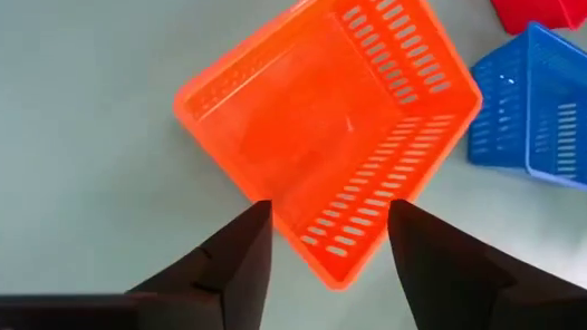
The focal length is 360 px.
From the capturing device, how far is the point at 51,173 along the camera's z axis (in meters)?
0.16

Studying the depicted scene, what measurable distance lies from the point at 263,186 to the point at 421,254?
125 millimetres

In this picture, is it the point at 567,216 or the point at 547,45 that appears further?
the point at 567,216

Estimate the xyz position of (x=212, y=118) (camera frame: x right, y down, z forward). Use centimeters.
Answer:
(-4.1, -2.4, 18.7)

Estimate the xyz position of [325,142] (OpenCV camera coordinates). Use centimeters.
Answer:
(1.9, -1.4, 21.7)

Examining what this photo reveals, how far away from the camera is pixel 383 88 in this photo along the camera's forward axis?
238mm

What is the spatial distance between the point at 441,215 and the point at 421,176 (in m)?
0.10

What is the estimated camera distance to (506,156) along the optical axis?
25.0 centimetres

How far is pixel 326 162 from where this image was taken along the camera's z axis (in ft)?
0.71

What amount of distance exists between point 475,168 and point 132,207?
0.24 m

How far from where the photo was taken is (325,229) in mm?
196

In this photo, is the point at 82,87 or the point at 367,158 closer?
the point at 82,87

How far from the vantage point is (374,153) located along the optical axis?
9.07 inches

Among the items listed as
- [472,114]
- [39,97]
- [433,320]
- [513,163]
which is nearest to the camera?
[433,320]

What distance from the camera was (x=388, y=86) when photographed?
23.6 centimetres

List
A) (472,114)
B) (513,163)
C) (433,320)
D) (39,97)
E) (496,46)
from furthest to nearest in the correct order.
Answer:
(496,46) > (513,163) > (472,114) > (39,97) > (433,320)

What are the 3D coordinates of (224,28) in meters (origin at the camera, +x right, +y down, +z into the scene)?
(-0.036, -0.072, 0.192)

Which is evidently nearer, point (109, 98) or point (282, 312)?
point (109, 98)

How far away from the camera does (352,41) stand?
0.746 ft

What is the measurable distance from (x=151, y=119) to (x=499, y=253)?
15.5 cm

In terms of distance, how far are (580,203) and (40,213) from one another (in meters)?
0.44

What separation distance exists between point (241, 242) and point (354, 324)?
176mm

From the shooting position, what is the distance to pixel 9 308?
0.04 meters
